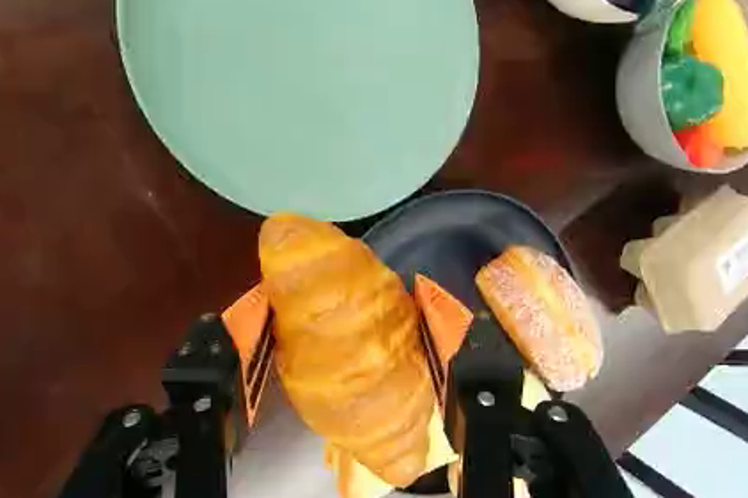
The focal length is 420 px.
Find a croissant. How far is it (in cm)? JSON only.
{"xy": [353, 371], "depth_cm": 15.8}
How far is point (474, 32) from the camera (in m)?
0.33
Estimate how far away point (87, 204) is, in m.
0.27
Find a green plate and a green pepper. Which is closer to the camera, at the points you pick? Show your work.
Green plate: at (298, 20), depth ≈ 29.3 cm
Green pepper: at (692, 82), depth ≈ 34.4 cm
Depths: 29.3 < 34.4
Closer: green plate
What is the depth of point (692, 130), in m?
0.35
